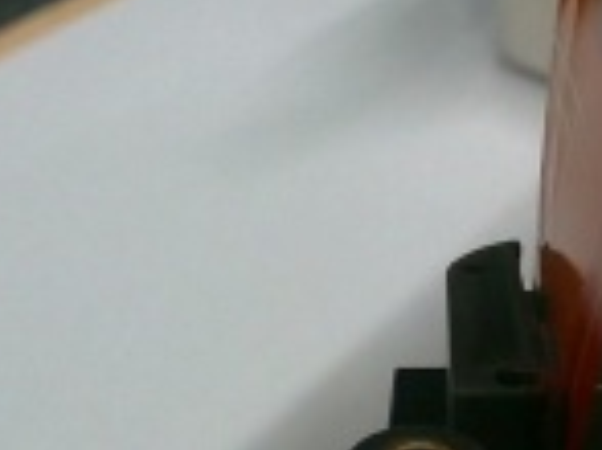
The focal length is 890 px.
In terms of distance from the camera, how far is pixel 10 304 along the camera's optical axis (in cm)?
32.2

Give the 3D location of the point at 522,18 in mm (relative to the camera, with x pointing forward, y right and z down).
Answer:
(367, 92, -86)

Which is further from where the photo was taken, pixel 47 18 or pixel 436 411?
pixel 47 18

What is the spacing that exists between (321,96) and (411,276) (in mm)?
113

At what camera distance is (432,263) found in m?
0.316

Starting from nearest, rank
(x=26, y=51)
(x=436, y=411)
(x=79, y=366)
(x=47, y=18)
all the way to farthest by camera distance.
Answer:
(x=436, y=411), (x=79, y=366), (x=26, y=51), (x=47, y=18)

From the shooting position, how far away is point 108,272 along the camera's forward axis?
0.329m

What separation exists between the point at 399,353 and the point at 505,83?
6.14 inches

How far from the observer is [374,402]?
27.5 cm

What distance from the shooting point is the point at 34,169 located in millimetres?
374

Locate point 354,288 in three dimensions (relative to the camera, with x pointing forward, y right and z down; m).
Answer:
(0.311, 0.019, 0.022)

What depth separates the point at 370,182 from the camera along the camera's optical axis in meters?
0.351

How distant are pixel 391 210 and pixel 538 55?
0.101m

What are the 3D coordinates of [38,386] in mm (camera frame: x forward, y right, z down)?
(296, -82, 52)

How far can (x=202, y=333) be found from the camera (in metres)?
0.304

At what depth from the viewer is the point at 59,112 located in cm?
39.9

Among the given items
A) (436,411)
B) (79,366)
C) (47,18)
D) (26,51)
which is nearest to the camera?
(436,411)

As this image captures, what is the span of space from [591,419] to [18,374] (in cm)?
25.5

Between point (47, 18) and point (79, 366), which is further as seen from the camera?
point (47, 18)

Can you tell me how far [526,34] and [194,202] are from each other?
154mm

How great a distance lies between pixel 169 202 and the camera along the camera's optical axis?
35.2cm

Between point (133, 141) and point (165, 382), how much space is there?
126 millimetres
